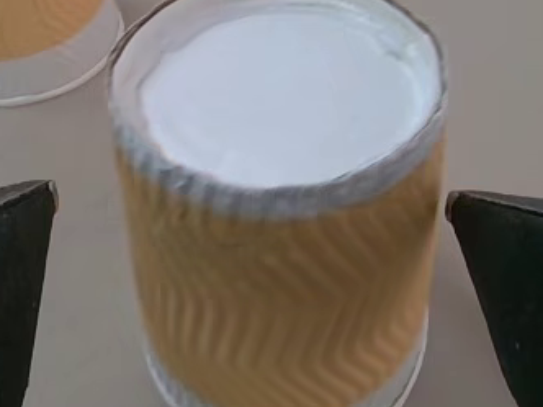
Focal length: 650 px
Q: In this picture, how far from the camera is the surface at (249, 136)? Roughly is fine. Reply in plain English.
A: From where the picture was taken, the surface at (249, 136) is about 95 mm away.
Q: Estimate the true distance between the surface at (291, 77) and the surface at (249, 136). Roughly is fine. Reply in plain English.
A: The straight-line distance between the surface at (291, 77) and the surface at (249, 136) is 15 mm.
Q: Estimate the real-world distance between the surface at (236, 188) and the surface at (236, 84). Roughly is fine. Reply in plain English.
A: The direct distance between the surface at (236, 188) and the surface at (236, 84) works out to 23 mm.
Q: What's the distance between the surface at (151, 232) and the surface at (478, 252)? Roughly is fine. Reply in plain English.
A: The actual distance between the surface at (151, 232) and the surface at (478, 252) is close to 50 mm.
